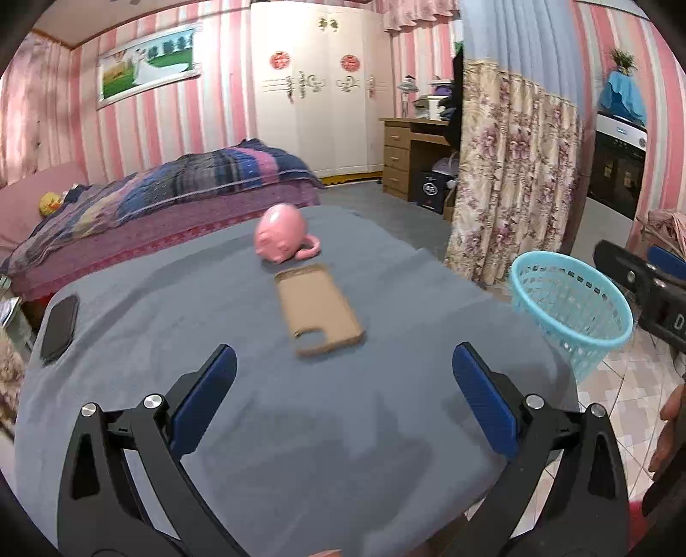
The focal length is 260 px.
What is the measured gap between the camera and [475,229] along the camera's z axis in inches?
35.54

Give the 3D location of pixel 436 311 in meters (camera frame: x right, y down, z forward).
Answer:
(0.111, 0.046, 0.297)

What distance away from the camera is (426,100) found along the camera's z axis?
1966 millimetres

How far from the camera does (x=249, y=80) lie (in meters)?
2.315

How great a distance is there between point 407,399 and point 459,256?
0.912 m

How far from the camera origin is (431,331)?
271 millimetres

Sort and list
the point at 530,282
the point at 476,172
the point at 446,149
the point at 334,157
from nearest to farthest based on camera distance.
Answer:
1. the point at 530,282
2. the point at 476,172
3. the point at 446,149
4. the point at 334,157

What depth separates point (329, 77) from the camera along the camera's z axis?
218.6 centimetres

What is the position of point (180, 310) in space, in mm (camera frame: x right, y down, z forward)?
(-219, 52, 307)

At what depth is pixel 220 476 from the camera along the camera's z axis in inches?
5.56

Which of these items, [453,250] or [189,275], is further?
[453,250]

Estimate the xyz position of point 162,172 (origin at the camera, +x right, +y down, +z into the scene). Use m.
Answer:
(-1.243, -0.693, 1.418)

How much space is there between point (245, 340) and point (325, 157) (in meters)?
2.692

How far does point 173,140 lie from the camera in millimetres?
2276

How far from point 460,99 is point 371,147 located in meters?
1.650

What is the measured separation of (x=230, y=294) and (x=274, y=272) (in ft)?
0.247

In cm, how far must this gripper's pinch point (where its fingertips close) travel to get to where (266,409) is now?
12.5

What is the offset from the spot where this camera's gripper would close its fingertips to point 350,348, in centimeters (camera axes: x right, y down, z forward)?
(0.8, 4.1, 12.8)

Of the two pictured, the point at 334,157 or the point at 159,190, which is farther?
the point at 334,157

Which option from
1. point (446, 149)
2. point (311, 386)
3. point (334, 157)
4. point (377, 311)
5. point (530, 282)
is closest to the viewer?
point (311, 386)

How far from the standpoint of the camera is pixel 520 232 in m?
1.001

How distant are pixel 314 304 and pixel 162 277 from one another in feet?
0.853

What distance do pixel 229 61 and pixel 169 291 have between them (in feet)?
10.351

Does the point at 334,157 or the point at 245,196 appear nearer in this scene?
the point at 245,196

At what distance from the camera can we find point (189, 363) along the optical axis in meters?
0.235

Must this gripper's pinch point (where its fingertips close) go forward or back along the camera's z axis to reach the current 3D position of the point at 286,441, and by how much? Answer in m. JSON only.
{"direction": "forward", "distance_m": 0.044}

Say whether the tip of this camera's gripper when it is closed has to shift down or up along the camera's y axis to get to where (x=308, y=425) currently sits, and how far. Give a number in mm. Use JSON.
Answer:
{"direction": "down", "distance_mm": 89}
